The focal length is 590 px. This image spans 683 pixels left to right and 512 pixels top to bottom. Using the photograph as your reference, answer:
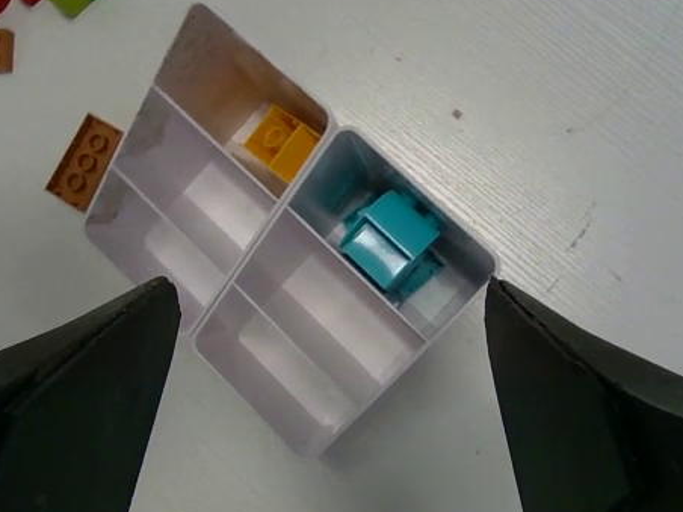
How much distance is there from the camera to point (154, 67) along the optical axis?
427 millimetres

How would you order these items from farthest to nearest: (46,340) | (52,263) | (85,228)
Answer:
(52,263), (85,228), (46,340)

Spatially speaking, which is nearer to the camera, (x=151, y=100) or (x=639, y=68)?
(x=151, y=100)

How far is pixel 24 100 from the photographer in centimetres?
44.3

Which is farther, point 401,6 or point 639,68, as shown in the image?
point 401,6

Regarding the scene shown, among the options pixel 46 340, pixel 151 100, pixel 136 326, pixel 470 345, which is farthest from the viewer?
pixel 470 345

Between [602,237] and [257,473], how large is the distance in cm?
27.0

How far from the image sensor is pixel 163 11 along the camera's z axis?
0.428 m

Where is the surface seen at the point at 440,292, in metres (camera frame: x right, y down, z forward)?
(0.062, 0.023, 0.373)

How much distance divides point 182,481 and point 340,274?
17.6cm

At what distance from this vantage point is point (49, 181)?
42.1 cm

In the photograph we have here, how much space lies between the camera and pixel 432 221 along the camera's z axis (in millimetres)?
282

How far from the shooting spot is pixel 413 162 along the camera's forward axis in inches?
15.42

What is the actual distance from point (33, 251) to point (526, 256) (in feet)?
1.140

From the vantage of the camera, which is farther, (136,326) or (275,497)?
(275,497)

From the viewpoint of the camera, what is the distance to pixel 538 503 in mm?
110

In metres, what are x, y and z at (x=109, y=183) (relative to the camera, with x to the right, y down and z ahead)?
(-0.131, -0.041, 0.335)

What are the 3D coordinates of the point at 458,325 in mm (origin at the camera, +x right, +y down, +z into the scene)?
(75, 44, 381)

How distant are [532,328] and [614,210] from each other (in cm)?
29.4

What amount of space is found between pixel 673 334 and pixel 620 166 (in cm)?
10.9

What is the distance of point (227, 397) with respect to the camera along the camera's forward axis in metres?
0.404

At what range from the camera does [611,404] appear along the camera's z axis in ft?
0.256

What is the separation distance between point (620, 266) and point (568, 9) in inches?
6.78
